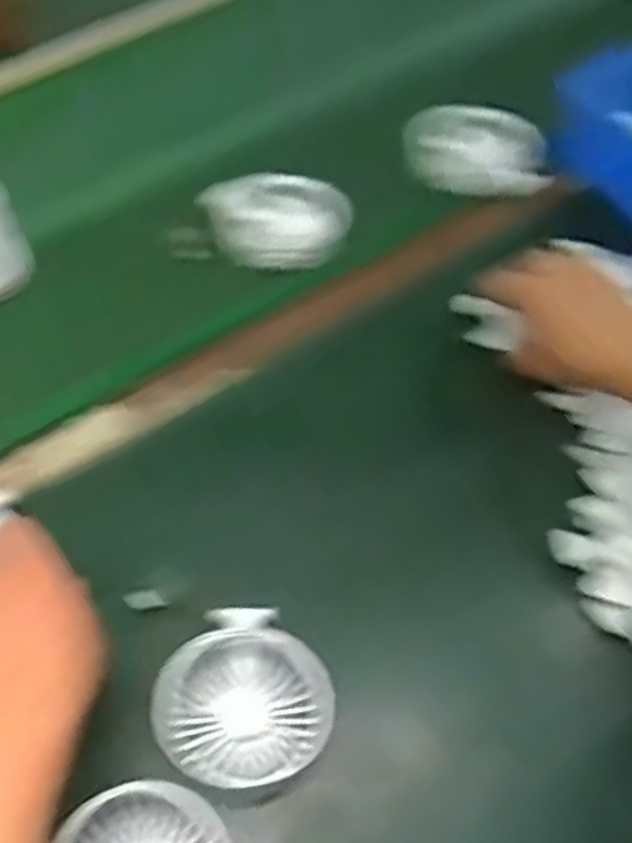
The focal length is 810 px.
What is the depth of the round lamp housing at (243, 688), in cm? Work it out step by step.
Edges: (150, 699), (336, 698)
Actual span ≈ 10.7 cm
Span in the image = √((336 - 150)² + (699 - 698)²) = 186 px
Distance = focal length × actual span / span in the image = 810 × 10.7 / 186 = 46.6 cm
